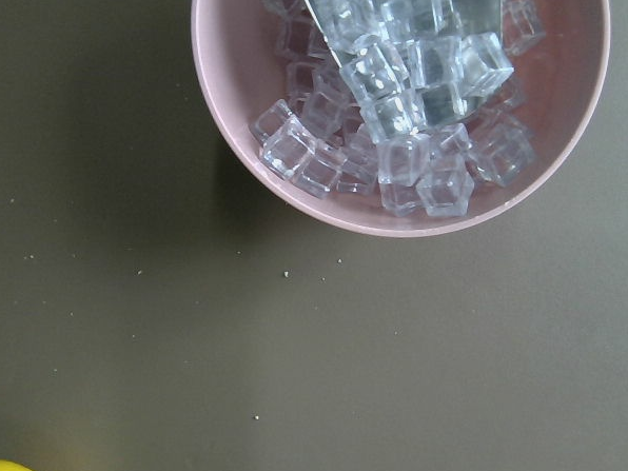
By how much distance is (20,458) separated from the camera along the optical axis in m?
0.34

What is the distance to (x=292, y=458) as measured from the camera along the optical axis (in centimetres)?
33.8

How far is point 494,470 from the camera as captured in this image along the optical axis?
1.110ft

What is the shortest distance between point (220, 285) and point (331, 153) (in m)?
0.12

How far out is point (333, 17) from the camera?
0.782 ft

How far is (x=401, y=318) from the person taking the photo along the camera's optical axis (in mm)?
334

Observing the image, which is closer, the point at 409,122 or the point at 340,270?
the point at 409,122

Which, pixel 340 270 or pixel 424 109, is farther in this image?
pixel 340 270

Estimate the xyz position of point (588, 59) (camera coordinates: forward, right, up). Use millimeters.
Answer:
(242, 136, 88)

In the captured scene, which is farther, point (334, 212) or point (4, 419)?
point (4, 419)

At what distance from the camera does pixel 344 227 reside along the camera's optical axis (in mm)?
235

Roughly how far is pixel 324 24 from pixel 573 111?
0.13m

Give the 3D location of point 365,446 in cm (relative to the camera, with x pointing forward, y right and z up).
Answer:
(33.7, 3.5, -14.5)

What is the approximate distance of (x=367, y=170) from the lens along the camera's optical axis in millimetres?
277

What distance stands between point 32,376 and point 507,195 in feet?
1.07

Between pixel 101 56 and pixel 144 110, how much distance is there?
46 mm

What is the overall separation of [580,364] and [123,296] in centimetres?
31.6

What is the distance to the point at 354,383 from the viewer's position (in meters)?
0.34

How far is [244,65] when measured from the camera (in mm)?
282

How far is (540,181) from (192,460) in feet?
0.93

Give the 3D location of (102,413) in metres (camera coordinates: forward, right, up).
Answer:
(0.335, -0.146, -0.123)
